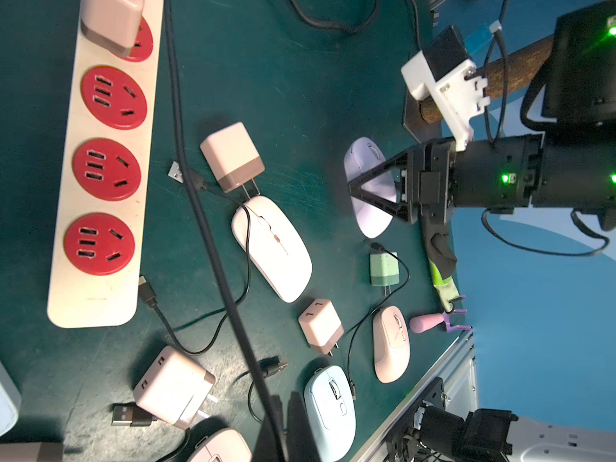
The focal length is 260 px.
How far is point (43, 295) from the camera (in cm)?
16.7
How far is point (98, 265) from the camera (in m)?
0.162
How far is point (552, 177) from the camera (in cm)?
19.2
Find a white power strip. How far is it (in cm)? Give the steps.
Position in the image: (90, 299)
Opposite edges: (90, 326), (114, 55)
Apparent size = √((114 − 90)² + (326 − 55)²) = 272 px
Actual size ≈ 16.2 cm
Distance = focal length × actual size / apparent size = 260 × 16.2 / 272 = 15.5 cm
